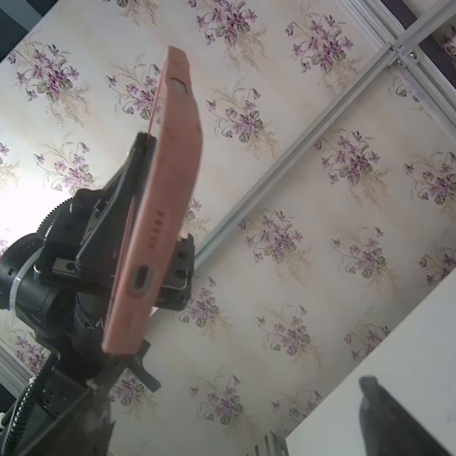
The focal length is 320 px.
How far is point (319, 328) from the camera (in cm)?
71.6
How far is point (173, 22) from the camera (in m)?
0.662
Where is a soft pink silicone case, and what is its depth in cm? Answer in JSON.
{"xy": [129, 304], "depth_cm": 8.9}
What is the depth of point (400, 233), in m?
0.706
